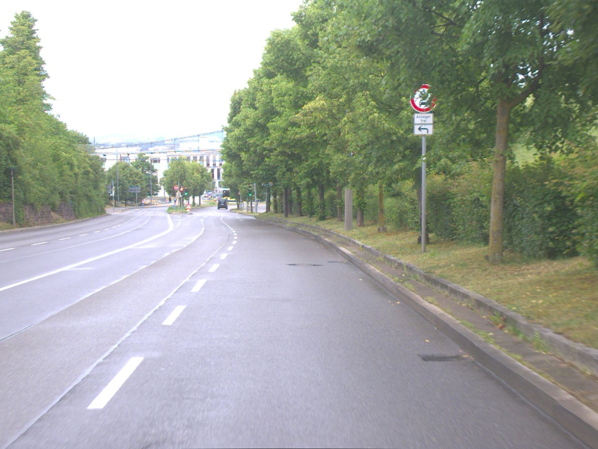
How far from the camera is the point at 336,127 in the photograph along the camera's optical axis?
158 ft

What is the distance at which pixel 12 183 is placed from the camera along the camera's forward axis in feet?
200

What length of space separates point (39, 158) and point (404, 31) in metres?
46.8

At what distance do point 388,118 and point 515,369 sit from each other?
56.6 ft

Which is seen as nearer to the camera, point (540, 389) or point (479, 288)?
point (540, 389)

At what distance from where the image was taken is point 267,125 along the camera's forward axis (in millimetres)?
68595

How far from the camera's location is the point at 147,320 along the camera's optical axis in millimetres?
16098

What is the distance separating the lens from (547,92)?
71.7ft

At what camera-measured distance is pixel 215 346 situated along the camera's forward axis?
13.1 m

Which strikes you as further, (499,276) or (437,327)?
(499,276)

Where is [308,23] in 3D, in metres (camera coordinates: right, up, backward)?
(0.45, 9.24, -59.38)

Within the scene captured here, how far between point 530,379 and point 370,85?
1954 centimetres

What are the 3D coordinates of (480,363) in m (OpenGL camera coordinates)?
(1.70, -1.29, -12.02)

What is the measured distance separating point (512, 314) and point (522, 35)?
25.6 ft

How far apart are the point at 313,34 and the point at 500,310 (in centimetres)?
3501

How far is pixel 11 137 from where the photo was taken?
200ft

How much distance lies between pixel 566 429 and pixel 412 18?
11.5 metres

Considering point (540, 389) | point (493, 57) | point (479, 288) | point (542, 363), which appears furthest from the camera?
point (493, 57)

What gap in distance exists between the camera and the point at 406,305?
59.4ft

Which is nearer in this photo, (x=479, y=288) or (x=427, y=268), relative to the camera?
(x=479, y=288)

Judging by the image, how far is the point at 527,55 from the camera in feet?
59.7

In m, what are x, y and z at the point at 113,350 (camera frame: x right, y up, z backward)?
(-1.82, -1.23, -12.52)

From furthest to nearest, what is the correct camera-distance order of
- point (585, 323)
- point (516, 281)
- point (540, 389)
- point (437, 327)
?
point (516, 281), point (437, 327), point (585, 323), point (540, 389)
